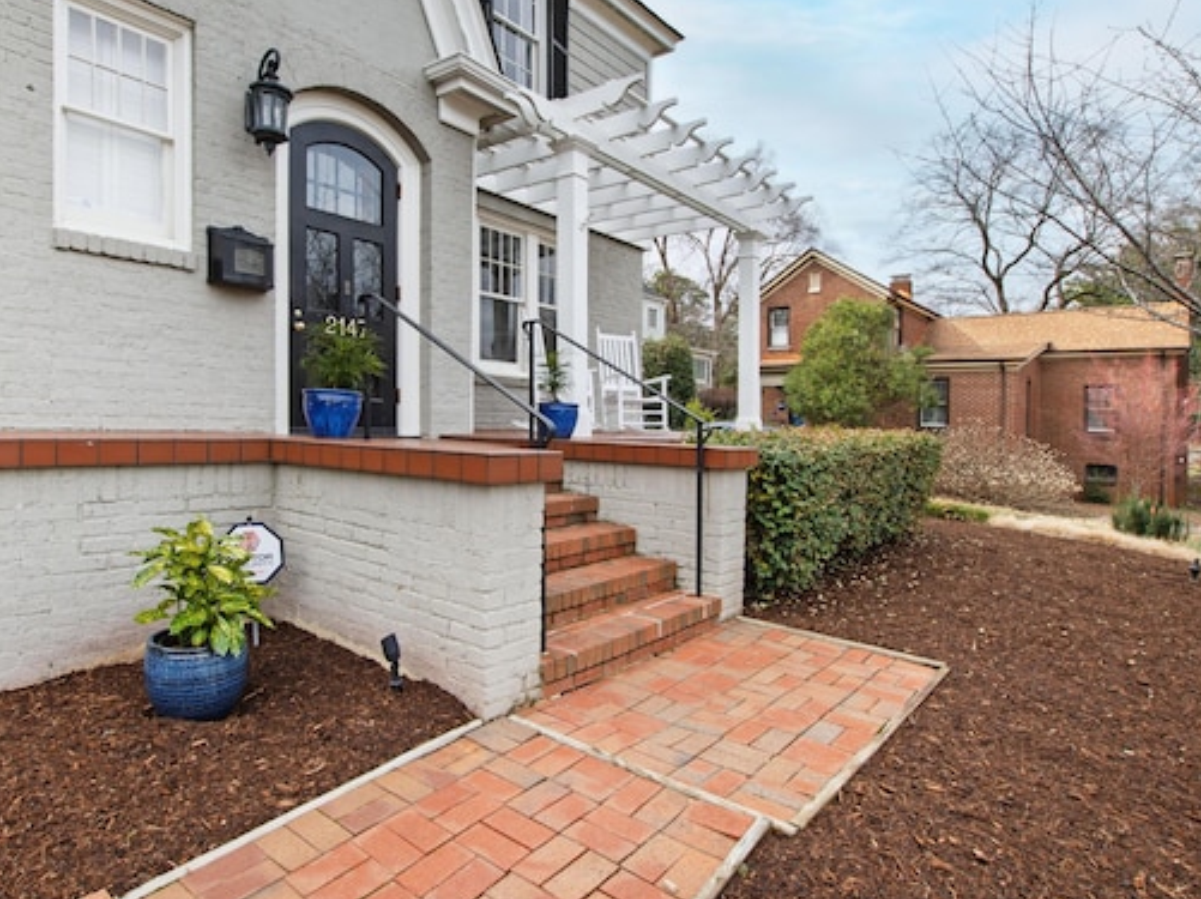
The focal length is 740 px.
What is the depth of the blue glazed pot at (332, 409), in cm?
411.7
